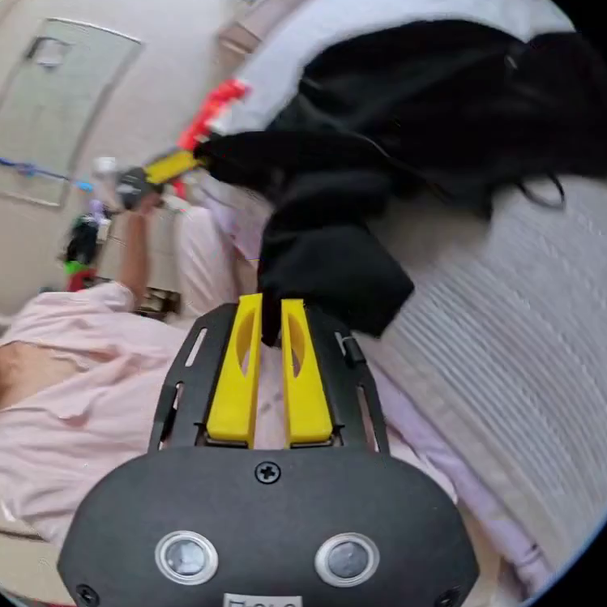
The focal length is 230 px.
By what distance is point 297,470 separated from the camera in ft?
0.148

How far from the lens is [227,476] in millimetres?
42

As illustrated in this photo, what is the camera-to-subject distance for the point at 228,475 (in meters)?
0.042

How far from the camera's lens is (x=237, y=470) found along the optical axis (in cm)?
4.3

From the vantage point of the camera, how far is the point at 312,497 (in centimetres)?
4.0

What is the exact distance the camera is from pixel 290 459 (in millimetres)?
47
